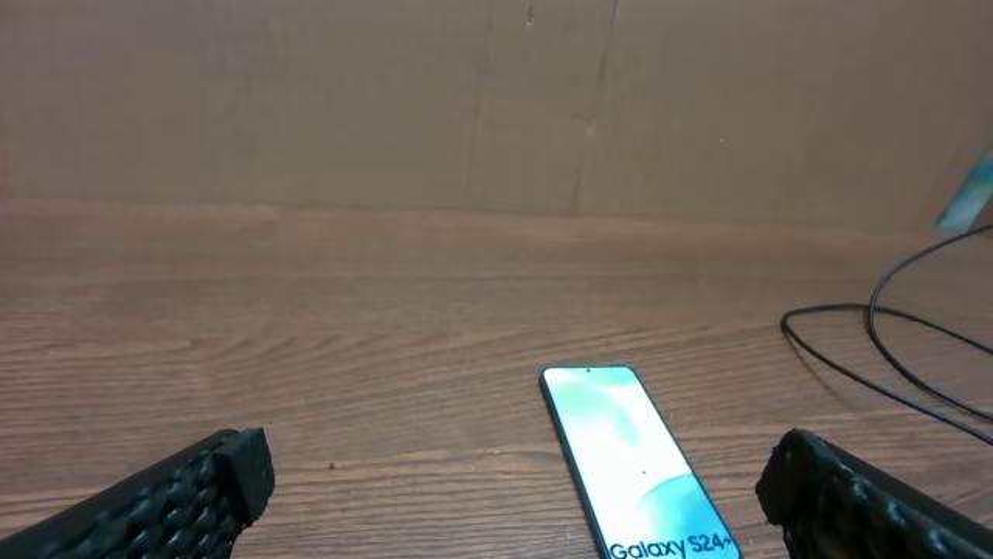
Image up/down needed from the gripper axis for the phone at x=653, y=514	down
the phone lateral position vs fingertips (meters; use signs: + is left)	-0.087
